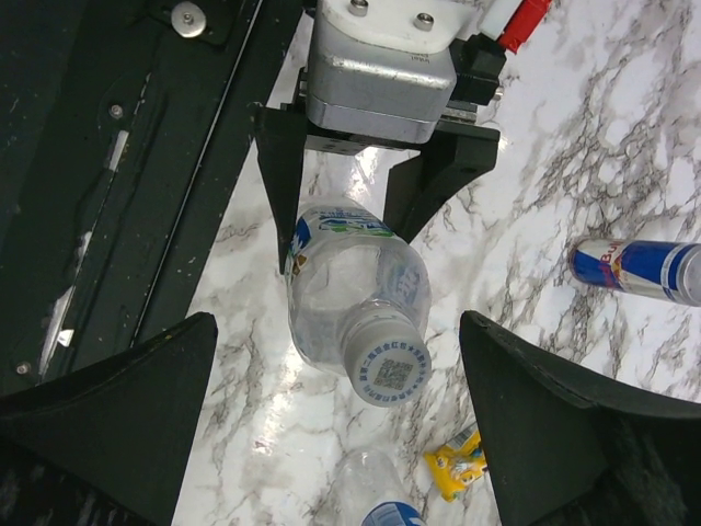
[request] Moving the yellow snack packet at pixel (458, 462) and the bottle at pixel (358, 289) only sideways so that one eclipses the other as seen from the camera, which does the eclipsing, the bottle at pixel (358, 289) or the yellow snack packet at pixel (458, 462)?
[reply] the bottle
[request] Which side of the yellow snack packet at pixel (458, 462) would you tap to send it toward the middle of the picture, left or right?
[reply] right
[request] A laser rangefinder at the camera fires one pulse that strikes both the yellow snack packet at pixel (458, 462) and the bottle at pixel (358, 289). Does the reflection off the yellow snack packet at pixel (458, 462) come back later?
[reply] yes
